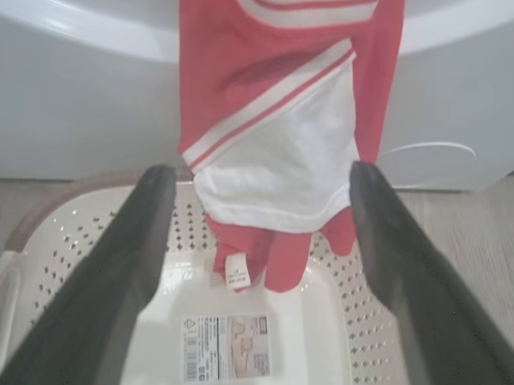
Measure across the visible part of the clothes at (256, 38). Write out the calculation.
Real span ≈ 12.6 cm
Edge pixels: (179, 29), (398, 56)
Span in pixels = sqrt((398 - 179)^2 + (56 - 29)^2) = 221 px
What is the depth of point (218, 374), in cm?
42.7
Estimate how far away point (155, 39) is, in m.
0.29
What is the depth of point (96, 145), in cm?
39.7
